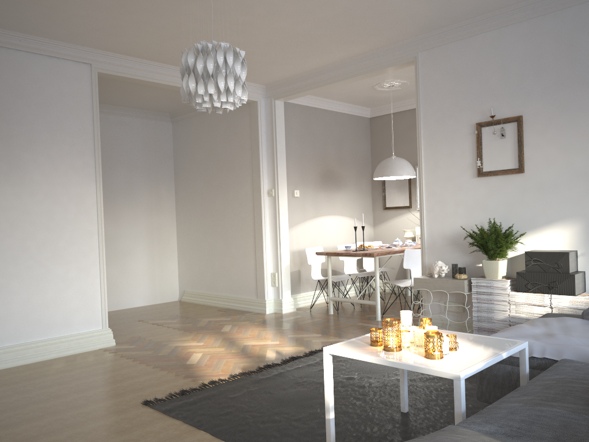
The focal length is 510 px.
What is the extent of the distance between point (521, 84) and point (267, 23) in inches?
84.6

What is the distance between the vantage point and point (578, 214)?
12.8 feet

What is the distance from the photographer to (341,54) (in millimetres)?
5147

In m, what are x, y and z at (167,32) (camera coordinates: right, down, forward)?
(-1.10, -1.69, 4.39)

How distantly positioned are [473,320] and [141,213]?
4.79 m

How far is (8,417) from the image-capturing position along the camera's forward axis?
3.09 m

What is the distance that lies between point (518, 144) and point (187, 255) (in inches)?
192

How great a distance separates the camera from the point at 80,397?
3.41 metres

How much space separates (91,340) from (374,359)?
3362 mm

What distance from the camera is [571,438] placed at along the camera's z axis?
60.1 inches

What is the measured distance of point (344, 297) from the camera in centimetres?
683

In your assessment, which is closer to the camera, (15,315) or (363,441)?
(363,441)

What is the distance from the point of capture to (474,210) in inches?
177

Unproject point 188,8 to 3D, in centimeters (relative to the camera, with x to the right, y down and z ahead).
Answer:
(-81, -169, 393)

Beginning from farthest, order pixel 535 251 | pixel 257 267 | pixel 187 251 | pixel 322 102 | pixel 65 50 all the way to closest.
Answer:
pixel 187 251, pixel 322 102, pixel 257 267, pixel 65 50, pixel 535 251

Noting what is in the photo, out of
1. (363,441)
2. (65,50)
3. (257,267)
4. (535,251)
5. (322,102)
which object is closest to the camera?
(363,441)

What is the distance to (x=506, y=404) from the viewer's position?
1.83 metres

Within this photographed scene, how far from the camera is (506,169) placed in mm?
4257

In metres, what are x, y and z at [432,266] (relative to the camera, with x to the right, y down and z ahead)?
(1.22, 0.33, 4.49)

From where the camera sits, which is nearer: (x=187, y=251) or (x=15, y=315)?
(x=15, y=315)

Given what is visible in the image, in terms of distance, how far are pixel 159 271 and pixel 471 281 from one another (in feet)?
15.5

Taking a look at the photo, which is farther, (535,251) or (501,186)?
(501,186)

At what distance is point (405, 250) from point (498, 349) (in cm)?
303
